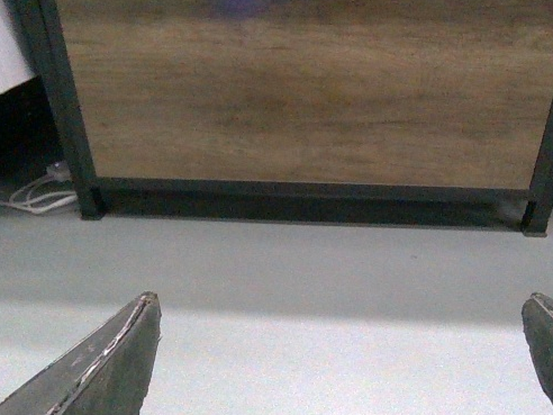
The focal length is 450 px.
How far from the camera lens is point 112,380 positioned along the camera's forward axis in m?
0.081

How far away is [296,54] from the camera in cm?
86.3

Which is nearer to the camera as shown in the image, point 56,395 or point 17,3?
point 56,395

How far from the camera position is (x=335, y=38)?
0.837 m

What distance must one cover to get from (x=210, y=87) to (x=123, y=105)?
0.656 feet

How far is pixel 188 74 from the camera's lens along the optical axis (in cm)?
91.2

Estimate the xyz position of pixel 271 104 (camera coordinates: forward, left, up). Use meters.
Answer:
(0.922, 0.010, 0.212)

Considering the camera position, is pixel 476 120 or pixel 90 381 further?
pixel 476 120

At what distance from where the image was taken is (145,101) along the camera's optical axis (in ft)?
3.141

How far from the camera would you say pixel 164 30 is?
87.2cm

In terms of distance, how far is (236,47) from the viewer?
87.0cm

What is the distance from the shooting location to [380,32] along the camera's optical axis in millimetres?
821

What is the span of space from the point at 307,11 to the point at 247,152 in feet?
1.037

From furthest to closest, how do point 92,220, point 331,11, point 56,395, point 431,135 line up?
1. point 92,220
2. point 431,135
3. point 331,11
4. point 56,395

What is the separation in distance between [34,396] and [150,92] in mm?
941

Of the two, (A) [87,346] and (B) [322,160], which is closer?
(A) [87,346]

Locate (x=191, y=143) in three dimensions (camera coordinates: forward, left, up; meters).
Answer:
(0.995, 0.185, 0.141)

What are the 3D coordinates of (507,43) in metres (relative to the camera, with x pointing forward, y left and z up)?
(0.804, -0.429, 0.305)

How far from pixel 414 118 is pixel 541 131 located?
0.260 meters

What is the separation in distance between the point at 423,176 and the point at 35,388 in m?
0.965

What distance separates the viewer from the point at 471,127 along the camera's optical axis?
2.930ft

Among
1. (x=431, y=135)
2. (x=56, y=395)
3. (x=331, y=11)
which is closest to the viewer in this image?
(x=56, y=395)

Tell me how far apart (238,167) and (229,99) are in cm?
15.6
